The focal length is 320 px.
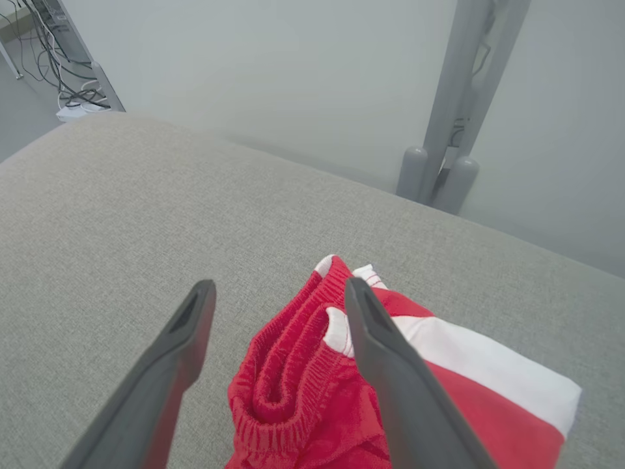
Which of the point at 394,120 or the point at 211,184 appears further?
the point at 394,120

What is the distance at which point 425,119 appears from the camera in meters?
0.52

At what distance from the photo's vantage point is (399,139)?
564mm

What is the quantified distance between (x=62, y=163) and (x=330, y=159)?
0.47 meters

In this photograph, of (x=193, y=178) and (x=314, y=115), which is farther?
(x=314, y=115)

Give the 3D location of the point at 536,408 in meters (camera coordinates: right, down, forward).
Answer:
(0.103, 0.080, 0.150)

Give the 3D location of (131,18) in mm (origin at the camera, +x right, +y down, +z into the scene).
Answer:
(-414, -495, 718)

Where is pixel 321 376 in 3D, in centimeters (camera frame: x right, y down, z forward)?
(0.4, 7.4, 16.2)

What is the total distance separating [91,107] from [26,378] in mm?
1541

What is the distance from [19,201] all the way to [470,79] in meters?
0.59

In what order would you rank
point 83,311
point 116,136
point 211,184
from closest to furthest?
point 83,311
point 211,184
point 116,136

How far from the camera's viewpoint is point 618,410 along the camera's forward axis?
0.19 meters

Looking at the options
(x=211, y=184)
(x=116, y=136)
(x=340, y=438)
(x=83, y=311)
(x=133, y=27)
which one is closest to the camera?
(x=340, y=438)

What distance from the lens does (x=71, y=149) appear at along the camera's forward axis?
1.359 ft

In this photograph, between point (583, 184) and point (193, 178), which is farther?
point (583, 184)

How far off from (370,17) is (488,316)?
16.57 inches

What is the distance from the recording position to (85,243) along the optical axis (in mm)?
287

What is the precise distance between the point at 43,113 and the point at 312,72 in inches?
58.17

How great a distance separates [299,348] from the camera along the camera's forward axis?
167 mm

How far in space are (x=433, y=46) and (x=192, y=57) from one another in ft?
1.66

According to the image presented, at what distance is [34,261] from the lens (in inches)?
10.94

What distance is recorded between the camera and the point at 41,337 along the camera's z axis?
22.5 cm

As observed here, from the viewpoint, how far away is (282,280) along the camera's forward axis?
248 millimetres
